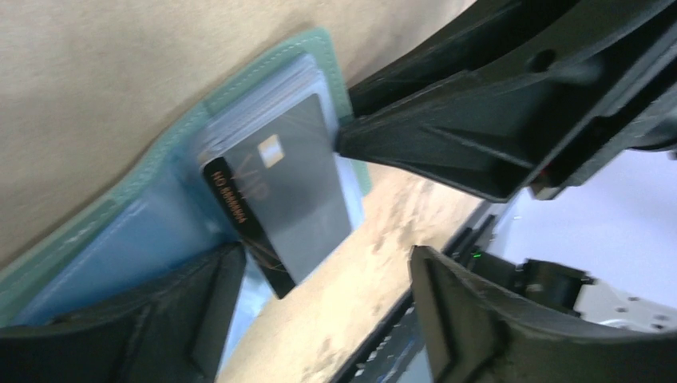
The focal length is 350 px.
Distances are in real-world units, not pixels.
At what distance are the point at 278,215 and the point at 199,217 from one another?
0.031 m

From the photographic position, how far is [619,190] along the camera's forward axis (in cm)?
58.3

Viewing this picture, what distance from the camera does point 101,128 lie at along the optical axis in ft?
0.329

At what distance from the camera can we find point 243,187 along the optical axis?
128mm

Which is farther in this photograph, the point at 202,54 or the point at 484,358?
the point at 202,54

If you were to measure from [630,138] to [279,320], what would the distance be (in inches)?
7.48

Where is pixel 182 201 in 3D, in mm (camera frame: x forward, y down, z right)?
(127, 3, -59)

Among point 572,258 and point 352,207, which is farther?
point 572,258

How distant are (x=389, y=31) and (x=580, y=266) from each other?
0.713 metres

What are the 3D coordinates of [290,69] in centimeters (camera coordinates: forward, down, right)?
(13.7, -4.9, -2.1)

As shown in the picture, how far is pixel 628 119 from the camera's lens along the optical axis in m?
0.121

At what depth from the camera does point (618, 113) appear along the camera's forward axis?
4.94 inches

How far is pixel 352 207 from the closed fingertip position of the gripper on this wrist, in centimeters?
3.8

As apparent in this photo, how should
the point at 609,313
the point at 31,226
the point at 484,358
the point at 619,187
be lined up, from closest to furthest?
the point at 484,358 → the point at 31,226 → the point at 609,313 → the point at 619,187

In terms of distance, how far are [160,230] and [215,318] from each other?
1.49 inches

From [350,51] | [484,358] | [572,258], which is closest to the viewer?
[484,358]

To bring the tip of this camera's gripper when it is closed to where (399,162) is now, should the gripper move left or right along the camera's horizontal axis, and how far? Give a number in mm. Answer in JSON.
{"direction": "right", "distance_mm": 32}

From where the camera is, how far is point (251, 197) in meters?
0.132

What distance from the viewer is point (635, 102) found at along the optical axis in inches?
4.72

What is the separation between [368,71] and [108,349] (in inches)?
6.59

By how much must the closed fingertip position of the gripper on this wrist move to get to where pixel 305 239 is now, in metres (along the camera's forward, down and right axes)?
(0.014, -0.003, -0.010)

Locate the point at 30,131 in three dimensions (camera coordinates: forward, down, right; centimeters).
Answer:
(8.8, -1.6, -8.1)

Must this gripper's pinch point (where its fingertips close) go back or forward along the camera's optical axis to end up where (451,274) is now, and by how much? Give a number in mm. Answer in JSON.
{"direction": "back", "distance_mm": 46}

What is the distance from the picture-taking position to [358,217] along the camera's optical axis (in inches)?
7.41

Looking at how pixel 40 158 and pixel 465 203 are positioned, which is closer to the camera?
pixel 40 158

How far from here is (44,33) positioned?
0.084 meters

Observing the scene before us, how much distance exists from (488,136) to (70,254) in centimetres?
15.4
